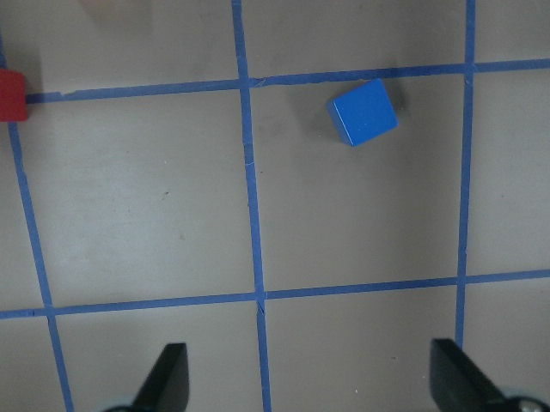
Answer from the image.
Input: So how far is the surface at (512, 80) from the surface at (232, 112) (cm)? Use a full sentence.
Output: The distance from the surface at (512, 80) to the surface at (232, 112) is 29.9 centimetres.
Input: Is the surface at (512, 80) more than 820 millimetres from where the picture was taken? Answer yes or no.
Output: No
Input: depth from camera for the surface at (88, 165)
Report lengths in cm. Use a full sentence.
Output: In this image, the depth of the surface at (88, 165) is roughly 42.8 centimetres.
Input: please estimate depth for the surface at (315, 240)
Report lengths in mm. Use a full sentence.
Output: From the lens, the surface at (315, 240) is about 455 millimetres away.
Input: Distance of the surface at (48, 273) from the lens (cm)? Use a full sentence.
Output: Along the camera's viewing axis, the surface at (48, 273) is 45.4 centimetres out.
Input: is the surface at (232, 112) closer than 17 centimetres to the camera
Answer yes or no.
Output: No
